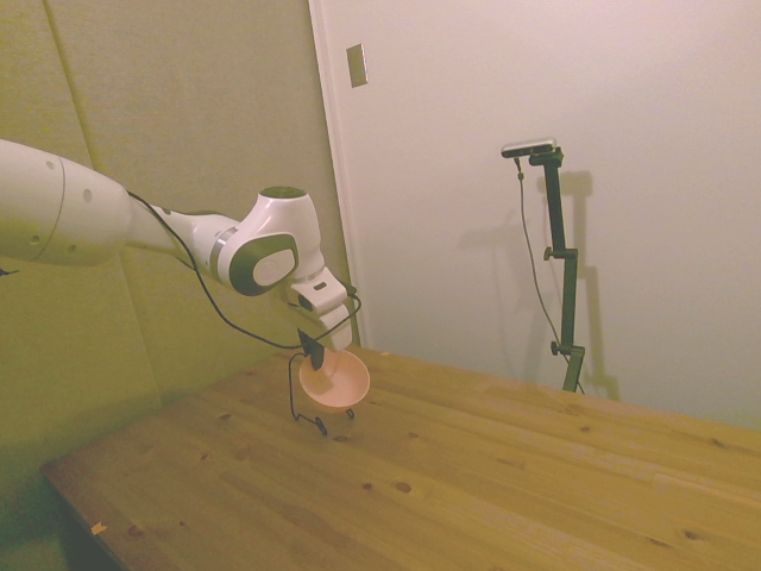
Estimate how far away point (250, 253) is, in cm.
62.3
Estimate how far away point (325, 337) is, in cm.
75.4
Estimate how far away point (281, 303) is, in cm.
83.2
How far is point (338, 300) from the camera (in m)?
0.724
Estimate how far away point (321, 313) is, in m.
0.720
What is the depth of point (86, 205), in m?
0.450
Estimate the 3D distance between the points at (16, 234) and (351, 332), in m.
0.454
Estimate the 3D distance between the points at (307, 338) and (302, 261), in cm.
17.8
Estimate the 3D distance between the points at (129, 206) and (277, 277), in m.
0.216
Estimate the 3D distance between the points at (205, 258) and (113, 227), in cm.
18.6
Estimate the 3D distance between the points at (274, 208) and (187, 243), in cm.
14.1
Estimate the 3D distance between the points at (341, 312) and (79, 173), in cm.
39.5
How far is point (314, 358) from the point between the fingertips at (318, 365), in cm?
3.4
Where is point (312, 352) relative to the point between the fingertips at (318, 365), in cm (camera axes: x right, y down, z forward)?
-0.6, -2.9, -3.2
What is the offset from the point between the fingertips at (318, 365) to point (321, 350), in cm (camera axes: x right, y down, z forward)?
1.0, -3.3, -2.9
